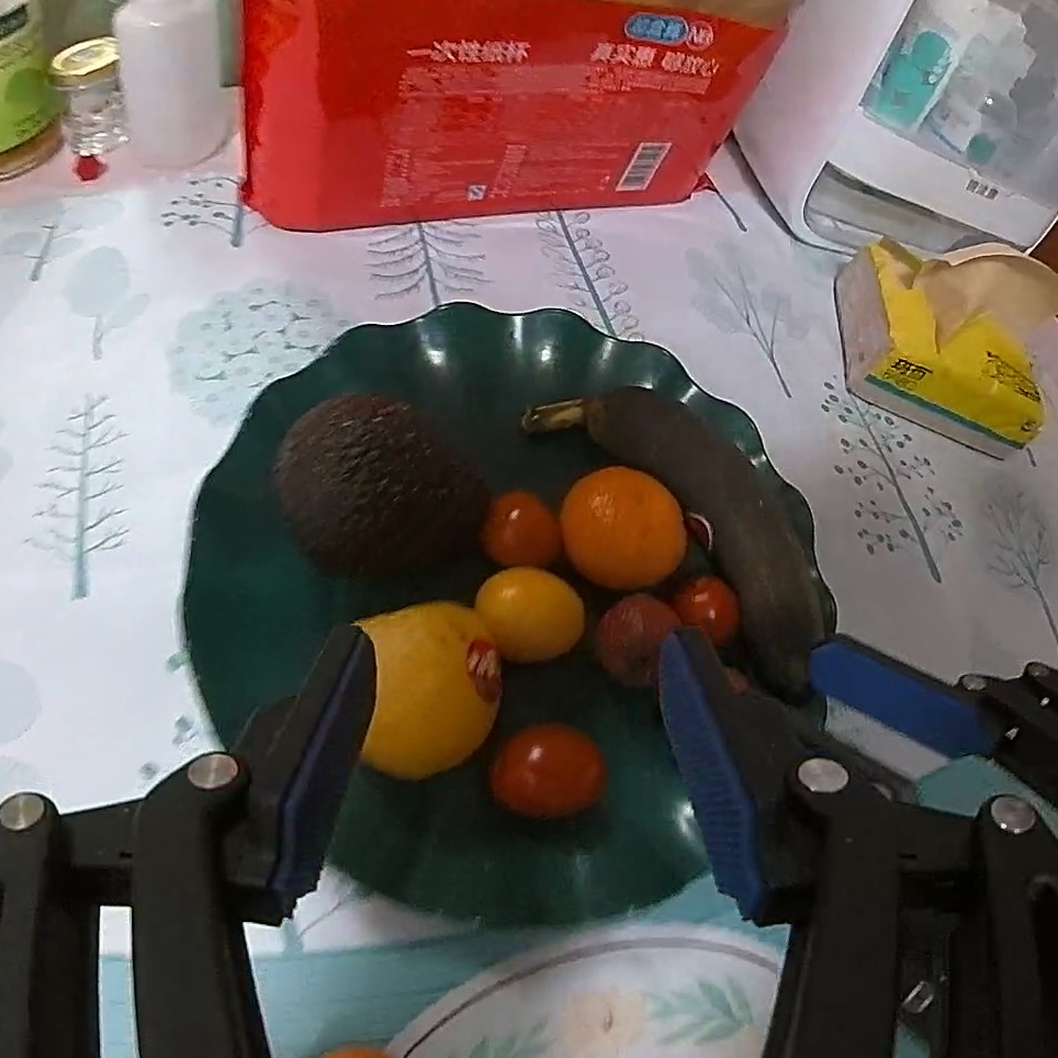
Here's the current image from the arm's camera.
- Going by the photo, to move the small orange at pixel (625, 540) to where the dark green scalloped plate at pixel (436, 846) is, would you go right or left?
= left
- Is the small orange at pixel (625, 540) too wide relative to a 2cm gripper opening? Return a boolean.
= true
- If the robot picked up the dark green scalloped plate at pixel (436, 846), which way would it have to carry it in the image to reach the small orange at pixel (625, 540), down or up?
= up
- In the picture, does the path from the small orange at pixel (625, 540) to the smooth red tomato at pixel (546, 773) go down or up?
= down
